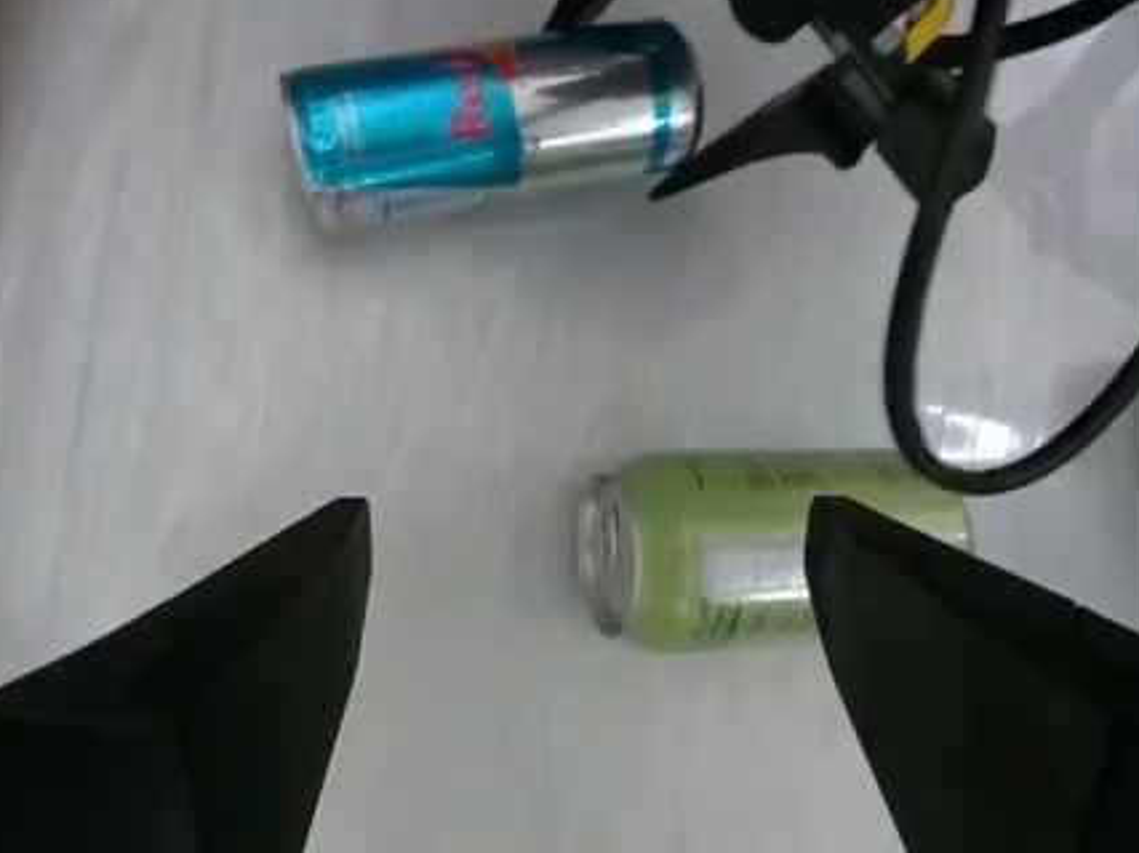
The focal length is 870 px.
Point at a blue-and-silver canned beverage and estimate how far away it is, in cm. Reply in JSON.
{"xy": [460, 123], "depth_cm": 26.3}
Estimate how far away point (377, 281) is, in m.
0.309
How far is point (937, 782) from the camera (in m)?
0.078
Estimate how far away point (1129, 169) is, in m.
0.407
